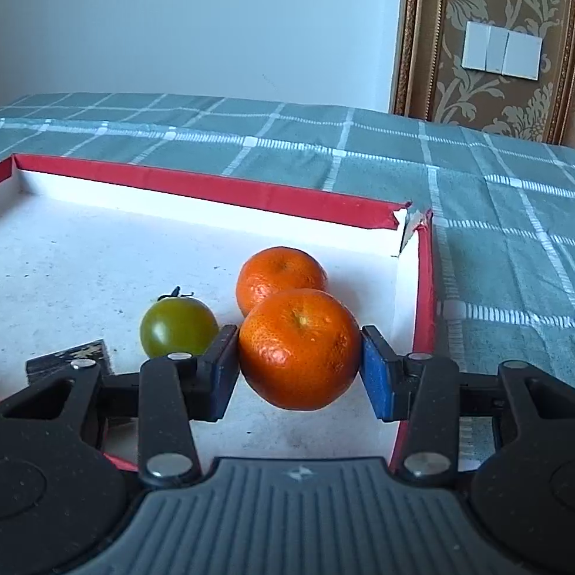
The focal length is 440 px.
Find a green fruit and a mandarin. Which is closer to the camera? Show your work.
Green fruit: at (178, 322), depth ≈ 17.4 cm
Mandarin: at (298, 341), depth ≈ 11.4 cm
Comparison: 11.4 < 17.4
Answer: mandarin
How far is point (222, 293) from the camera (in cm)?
23.5
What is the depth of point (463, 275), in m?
0.266
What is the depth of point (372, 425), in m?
0.168
